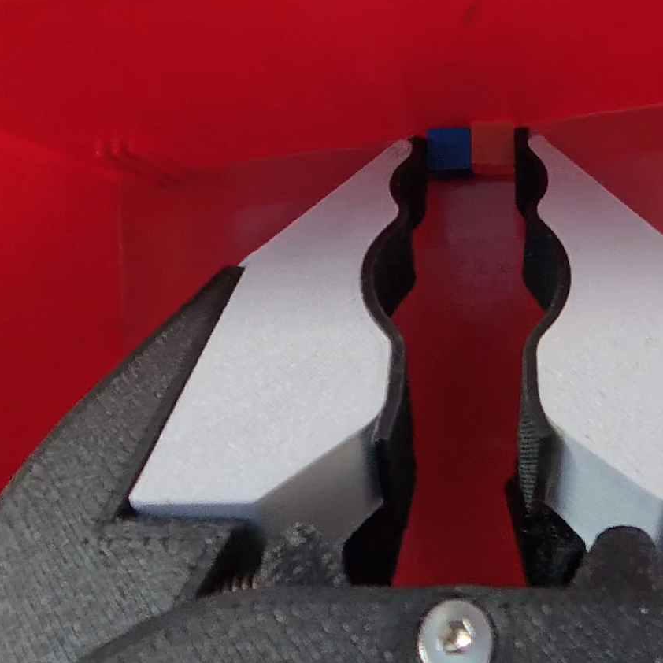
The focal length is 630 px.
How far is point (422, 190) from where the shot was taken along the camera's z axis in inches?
5.04

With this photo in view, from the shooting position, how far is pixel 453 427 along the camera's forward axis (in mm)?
153

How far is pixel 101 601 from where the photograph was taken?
69mm

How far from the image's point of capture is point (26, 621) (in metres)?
0.069

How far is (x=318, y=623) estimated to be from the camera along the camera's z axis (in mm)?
59

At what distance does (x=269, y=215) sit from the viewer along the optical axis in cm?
16.3

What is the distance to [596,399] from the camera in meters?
0.072
